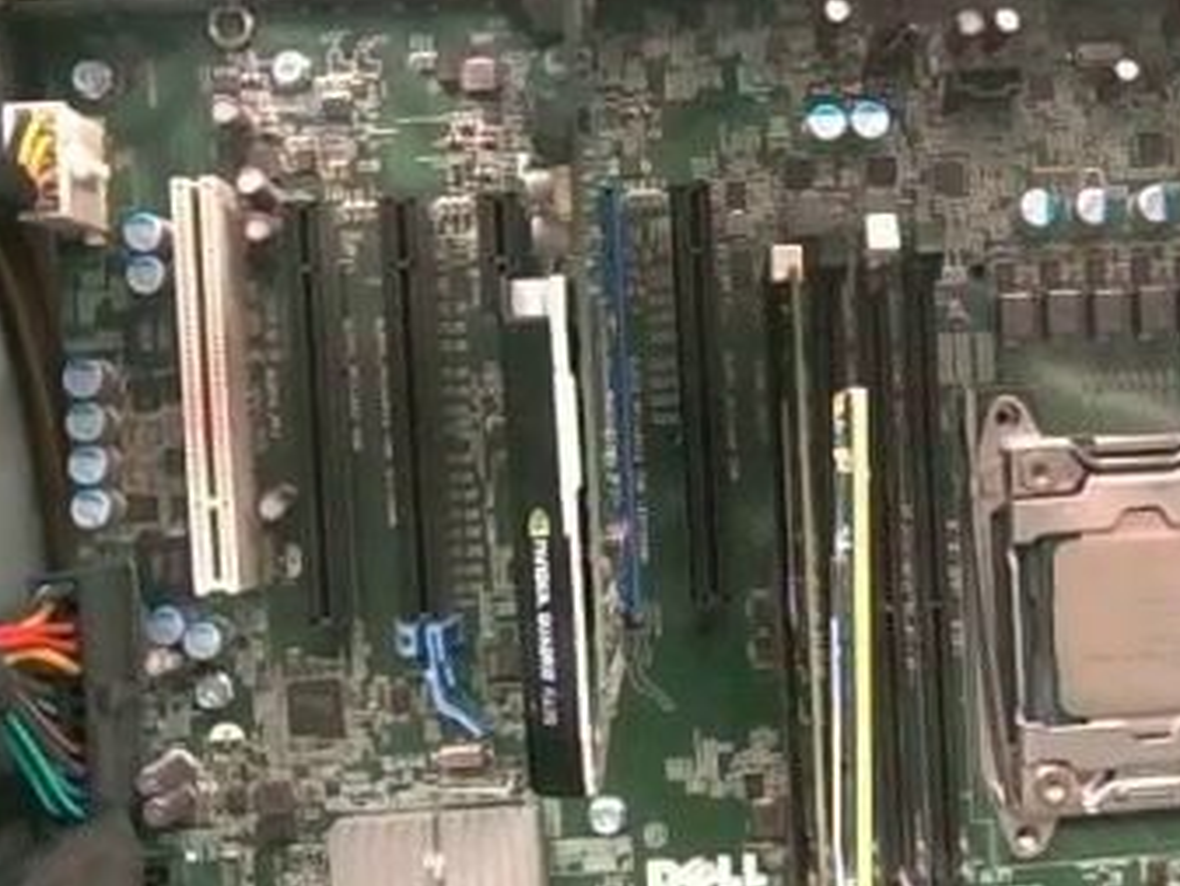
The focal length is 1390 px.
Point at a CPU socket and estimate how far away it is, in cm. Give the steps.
Position in the image: (1136, 604)
Edge pixels: (1126, 438), (1159, 812)
Apparent span = √((1159 - 1126)² + (812 - 438)²) = 375 px
Real span ≈ 8.3 cm
Depth = focal length × real span / apparent span = 1390 × 8.3 / 375 = 30.8 cm
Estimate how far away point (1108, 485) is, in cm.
30.5
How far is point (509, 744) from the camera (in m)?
0.303
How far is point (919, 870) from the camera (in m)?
0.307
